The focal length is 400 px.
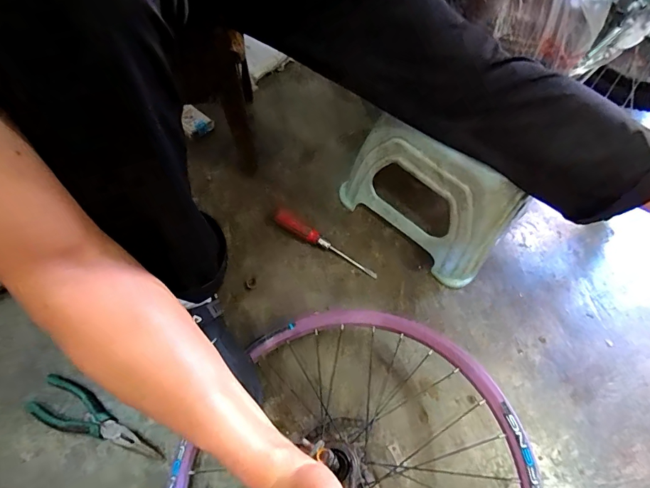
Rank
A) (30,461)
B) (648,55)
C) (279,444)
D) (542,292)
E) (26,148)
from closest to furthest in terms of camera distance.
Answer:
(26,148)
(279,444)
(30,461)
(542,292)
(648,55)

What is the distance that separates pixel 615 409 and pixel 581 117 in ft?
1.423

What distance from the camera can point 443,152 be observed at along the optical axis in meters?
0.535

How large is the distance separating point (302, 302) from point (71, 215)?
394 mm

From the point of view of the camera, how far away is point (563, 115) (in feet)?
1.537

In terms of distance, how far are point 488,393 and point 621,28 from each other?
622mm

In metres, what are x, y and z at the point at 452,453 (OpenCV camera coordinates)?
(0.176, 0.289, 0.546)

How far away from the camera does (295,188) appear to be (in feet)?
2.496

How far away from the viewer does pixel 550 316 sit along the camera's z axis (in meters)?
0.658

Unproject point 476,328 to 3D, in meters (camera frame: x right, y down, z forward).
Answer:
(0.243, 0.135, 0.634)

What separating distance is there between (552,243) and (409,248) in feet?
0.898

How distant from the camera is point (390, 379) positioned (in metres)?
0.586

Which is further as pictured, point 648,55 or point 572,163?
point 648,55

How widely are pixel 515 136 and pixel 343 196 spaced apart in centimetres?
32.8

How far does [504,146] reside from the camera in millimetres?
487

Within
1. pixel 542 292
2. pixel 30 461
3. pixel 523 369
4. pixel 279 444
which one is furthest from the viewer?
pixel 542 292

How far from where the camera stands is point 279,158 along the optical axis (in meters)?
0.787

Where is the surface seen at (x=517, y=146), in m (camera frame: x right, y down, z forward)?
(0.234, -0.118, 0.482)

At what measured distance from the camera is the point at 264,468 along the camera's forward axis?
29.0 centimetres

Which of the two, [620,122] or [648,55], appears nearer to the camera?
[620,122]

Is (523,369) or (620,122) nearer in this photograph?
(620,122)

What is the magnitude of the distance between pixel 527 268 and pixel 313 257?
14.91 inches

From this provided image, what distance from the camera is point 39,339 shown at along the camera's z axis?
0.580 m
